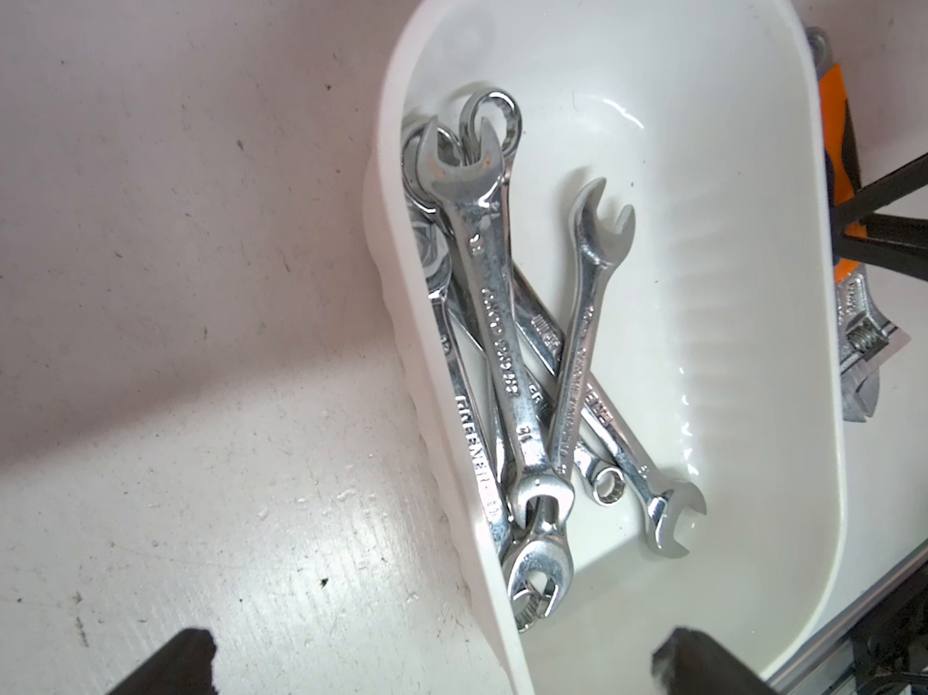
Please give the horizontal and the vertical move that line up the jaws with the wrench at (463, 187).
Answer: Right 0.4 inches and up 2.8 inches.
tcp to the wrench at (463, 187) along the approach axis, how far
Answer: ~4.7 inches.
